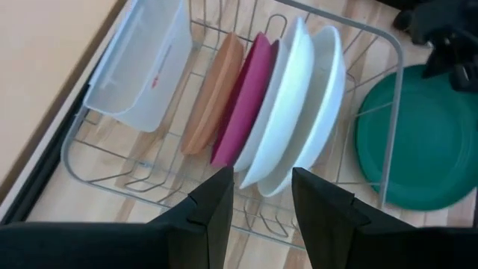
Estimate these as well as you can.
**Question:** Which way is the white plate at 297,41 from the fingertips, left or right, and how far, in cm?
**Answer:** Right: 4.5 cm

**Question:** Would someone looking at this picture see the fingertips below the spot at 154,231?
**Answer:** No

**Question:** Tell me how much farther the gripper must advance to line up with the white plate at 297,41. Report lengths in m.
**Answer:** 0.162 m

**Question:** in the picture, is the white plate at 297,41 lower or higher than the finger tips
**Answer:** Higher

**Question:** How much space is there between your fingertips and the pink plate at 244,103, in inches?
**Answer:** 6.1 in

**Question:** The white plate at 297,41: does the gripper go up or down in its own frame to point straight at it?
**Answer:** Up

